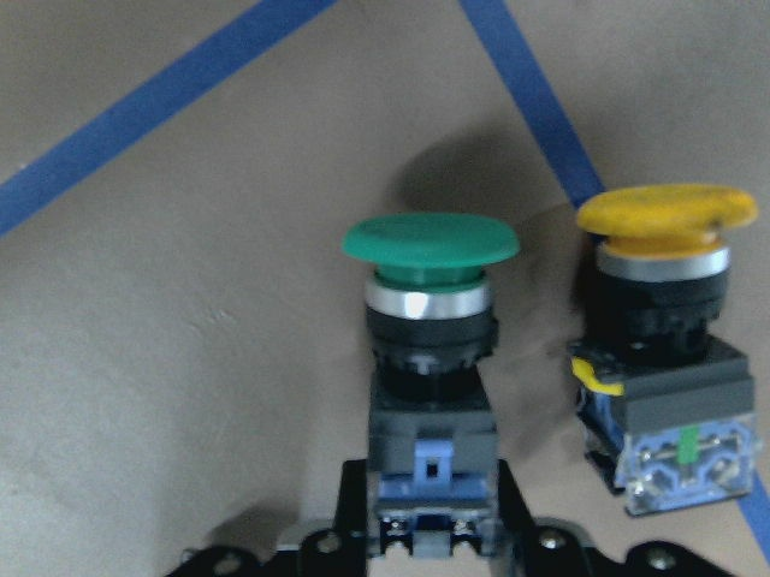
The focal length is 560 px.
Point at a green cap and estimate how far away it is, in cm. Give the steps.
Location: (434, 251)
Endpoints: (345, 252), (515, 252)
Size in the image = 515 − 345 = 170 px
Real size ≈ 3.8 cm
Distance from the camera = focal length × real size / size in the image = 560 × 3.8 / 170 = 12.5 cm
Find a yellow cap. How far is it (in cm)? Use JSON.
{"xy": [658, 221], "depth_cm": 12.2}
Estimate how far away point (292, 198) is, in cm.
14.6
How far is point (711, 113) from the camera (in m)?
0.15
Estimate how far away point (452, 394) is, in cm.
12.6
